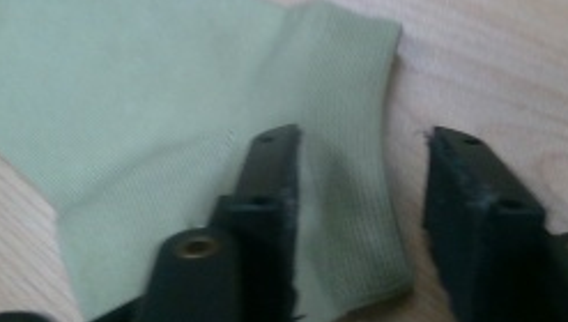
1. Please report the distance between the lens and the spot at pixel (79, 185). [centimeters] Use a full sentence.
In camera coordinates, the spot at pixel (79, 185) has a depth of 13.2 cm.
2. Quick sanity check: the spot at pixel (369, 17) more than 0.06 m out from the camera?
Yes
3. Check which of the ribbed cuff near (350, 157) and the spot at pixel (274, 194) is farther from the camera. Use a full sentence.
In this photo, of the ribbed cuff near (350, 157) and the spot at pixel (274, 194), the more distant one is the ribbed cuff near (350, 157).
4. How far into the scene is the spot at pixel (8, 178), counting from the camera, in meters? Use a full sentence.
The distance between the lens and the spot at pixel (8, 178) is 0.139 m.
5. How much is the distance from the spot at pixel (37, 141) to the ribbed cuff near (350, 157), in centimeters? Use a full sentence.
The spot at pixel (37, 141) and the ribbed cuff near (350, 157) are 8.7 cm apart.
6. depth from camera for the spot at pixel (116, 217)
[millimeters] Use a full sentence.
Measured from the camera, the spot at pixel (116, 217) is 105 mm away.
